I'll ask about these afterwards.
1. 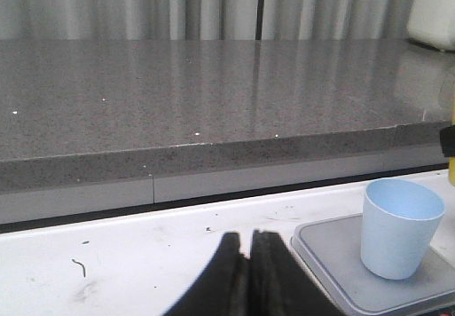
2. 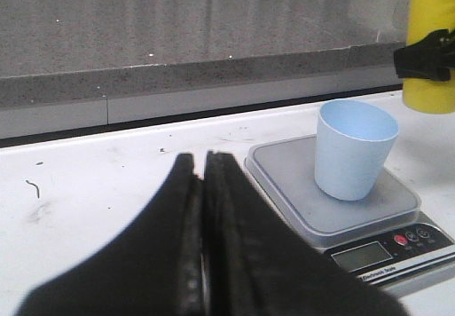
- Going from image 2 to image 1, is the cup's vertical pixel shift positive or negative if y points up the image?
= negative
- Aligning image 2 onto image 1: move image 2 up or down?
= down
